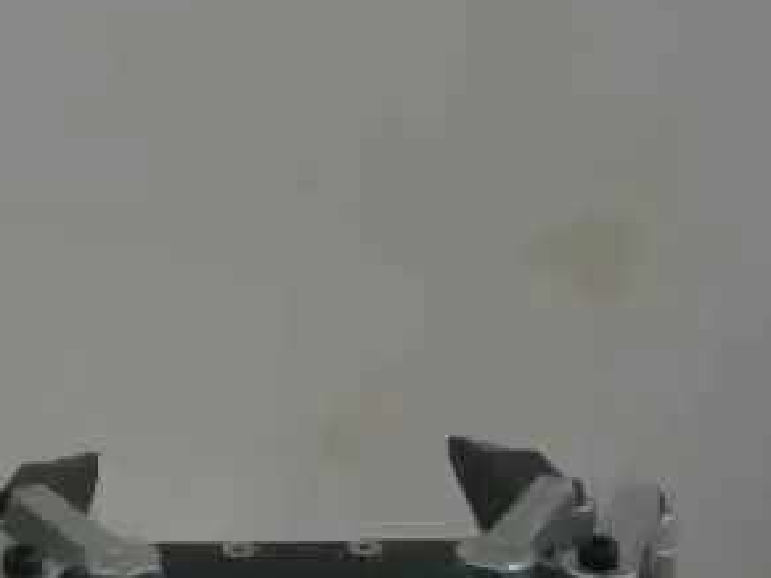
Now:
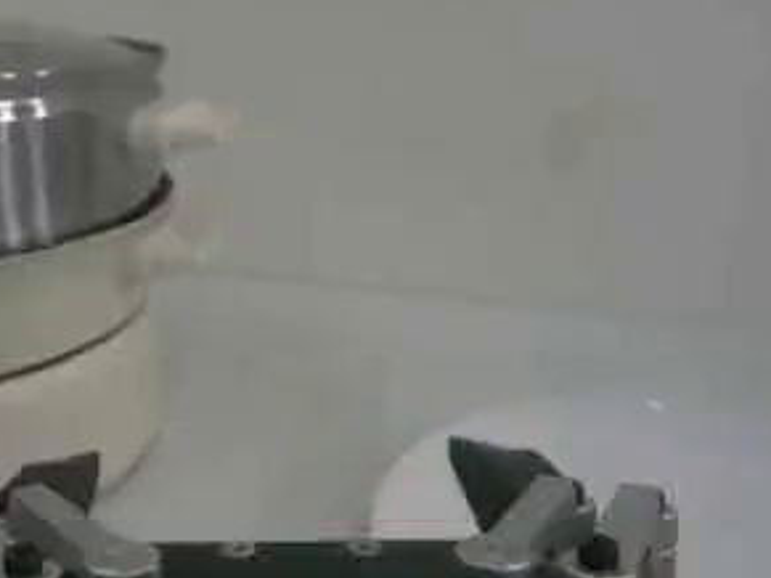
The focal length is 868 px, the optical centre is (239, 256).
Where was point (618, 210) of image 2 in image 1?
[394, 502]
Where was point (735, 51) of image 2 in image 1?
[506, 364]
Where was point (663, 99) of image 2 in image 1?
[441, 399]
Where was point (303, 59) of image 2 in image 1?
[105, 307]
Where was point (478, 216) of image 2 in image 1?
[258, 489]
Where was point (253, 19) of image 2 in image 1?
[61, 261]
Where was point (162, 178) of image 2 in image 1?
out of view
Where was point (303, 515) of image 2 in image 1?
out of view
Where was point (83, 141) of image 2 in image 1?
out of view
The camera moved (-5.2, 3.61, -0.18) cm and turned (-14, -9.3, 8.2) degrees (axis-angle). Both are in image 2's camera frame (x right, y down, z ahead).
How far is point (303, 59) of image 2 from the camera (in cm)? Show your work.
Match in image 1: (105, 307)
Lens distortion: small
Corrected for the turn = (105, 307) rotated by (14, 9.3, -8.2) degrees = (240, 103)
Disparity in x = 240 - 303 = -63 px
Pixels from centre = 240 - 239 = 1 px
Depth = (focal length · move right - pixels from centre · move ahead) / disparity = (868 · (-5.2) - 1 · (-0.18)) / (-63) = (-4513.6 - (-0.18)) / (-63) = -4513.42 / (-63) = 71.6 cm
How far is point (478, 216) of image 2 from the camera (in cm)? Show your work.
Match in image 1: (258, 489)
Lens distortion: small
Corrected for the turn = (258, 489) rotated by (14, 9.3, -8.2) degrees = (416, 259)
Disparity in x = 416 - 478 = -62 px
Pixels from centre = 416 - 239 = 177 px
Depth = (focal length · move right - pixels from centre · move ahead) / disparity = (868 · (-5.2) - 177 · (-0.18)) / (-62) = (-4513.6 - (-31.86)) / (-62) = -4481.74 / (-62) = 72.3 cm
